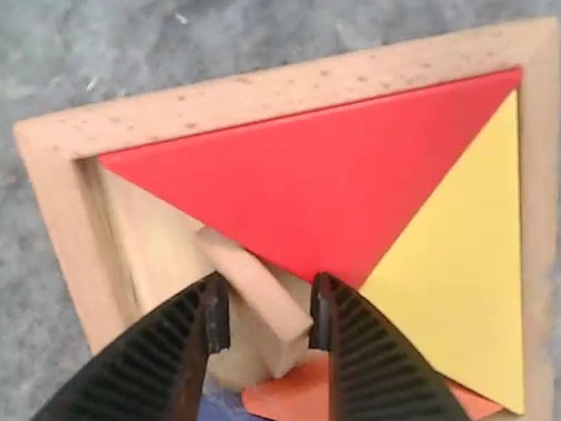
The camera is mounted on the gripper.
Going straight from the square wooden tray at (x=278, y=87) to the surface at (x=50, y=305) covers 7.7 cm.
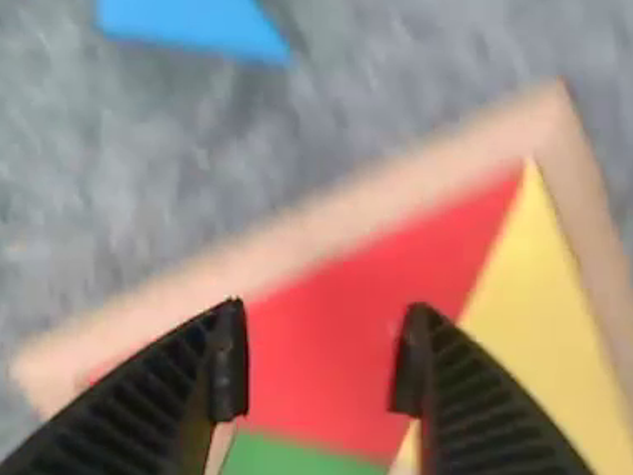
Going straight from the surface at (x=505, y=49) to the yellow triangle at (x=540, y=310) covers 5.7 cm.
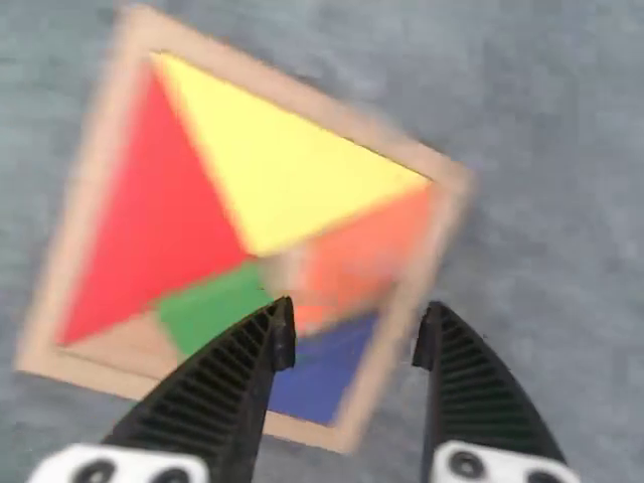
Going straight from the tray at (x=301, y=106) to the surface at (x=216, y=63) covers 3.0 cm.
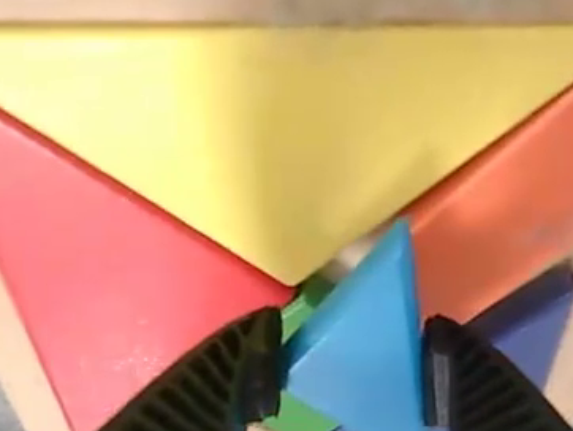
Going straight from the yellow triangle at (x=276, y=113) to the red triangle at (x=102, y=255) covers 4.5 cm.
